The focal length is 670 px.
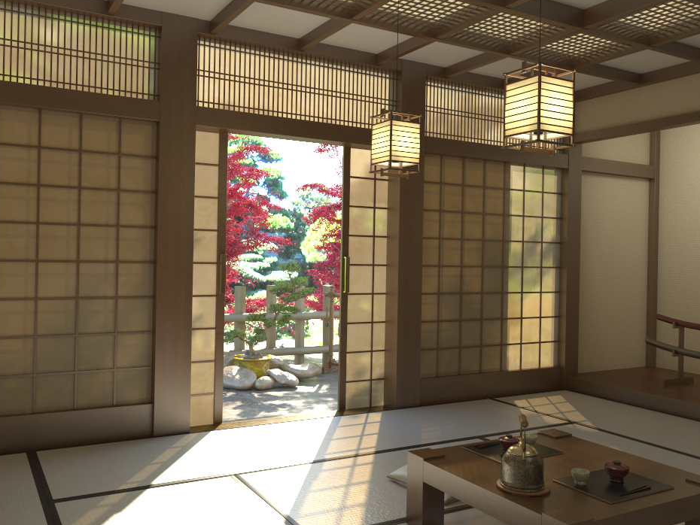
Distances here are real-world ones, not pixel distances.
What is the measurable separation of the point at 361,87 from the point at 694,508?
13.1 feet

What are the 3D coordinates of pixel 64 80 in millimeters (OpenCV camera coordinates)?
(-1911, -1216, 4432)

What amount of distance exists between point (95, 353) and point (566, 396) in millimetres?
4250

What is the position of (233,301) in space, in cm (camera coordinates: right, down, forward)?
(-153, 51, 877)

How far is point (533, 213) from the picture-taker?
661 centimetres

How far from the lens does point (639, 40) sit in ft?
16.1

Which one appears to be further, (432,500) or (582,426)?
(582,426)

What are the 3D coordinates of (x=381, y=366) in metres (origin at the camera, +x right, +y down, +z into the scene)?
(0.28, 0.92, 5.88)

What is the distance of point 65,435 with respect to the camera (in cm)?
444

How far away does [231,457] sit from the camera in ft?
13.9

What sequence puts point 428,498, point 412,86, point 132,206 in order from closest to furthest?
point 428,498 < point 132,206 < point 412,86

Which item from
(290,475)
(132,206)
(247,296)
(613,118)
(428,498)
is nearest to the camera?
(428,498)

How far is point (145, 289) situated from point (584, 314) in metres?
4.51

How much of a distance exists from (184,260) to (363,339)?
70.2 inches

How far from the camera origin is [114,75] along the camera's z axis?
460cm

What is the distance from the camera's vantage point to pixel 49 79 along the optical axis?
439 centimetres

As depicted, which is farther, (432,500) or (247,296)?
(247,296)

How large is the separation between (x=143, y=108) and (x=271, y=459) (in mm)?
2526

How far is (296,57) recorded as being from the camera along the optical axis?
5.29m

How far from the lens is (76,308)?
14.8 ft

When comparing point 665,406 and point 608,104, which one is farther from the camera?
point 608,104

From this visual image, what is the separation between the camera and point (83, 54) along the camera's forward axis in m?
4.49

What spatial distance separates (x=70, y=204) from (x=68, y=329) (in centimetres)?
84
